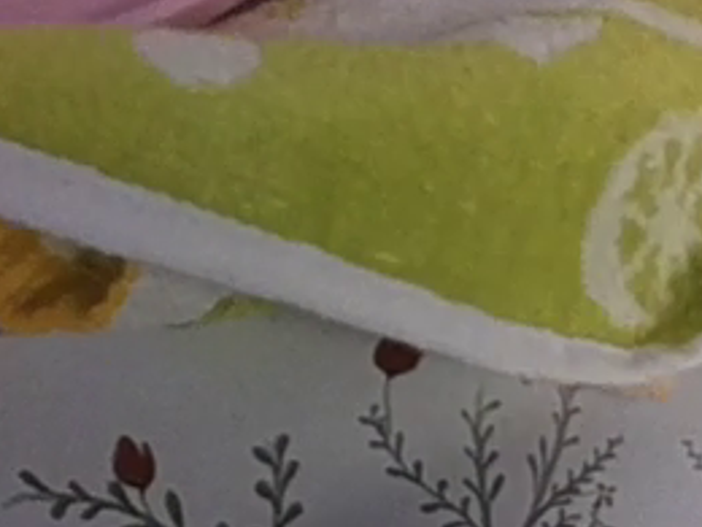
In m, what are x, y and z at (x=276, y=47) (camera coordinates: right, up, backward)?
(-0.008, 0.023, -0.098)

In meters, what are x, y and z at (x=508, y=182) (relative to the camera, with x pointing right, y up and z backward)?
(0.018, 0.010, -0.107)

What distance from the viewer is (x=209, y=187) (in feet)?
0.30

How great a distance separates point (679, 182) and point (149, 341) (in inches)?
3.16

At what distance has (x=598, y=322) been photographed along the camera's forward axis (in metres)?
0.12

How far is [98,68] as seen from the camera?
0.283ft

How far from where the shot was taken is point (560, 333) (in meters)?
0.12

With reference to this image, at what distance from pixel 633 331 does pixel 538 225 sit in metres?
0.03

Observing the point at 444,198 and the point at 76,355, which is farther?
the point at 76,355

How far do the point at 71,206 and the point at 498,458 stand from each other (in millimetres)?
73

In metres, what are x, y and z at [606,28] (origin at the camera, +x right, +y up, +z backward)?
(0.035, 0.033, -0.121)

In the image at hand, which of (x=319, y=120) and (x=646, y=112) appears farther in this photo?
(x=646, y=112)

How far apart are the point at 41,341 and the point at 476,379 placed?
0.211 ft

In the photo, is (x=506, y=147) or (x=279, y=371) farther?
(x=279, y=371)

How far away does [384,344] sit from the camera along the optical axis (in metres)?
0.14

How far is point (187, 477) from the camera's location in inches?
4.83

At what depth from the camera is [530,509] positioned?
12.6 cm

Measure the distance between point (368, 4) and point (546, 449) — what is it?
7.7cm

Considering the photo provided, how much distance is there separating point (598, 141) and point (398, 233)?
32mm

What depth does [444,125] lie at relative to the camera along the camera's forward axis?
0.329 ft

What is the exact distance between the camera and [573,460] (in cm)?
13.0
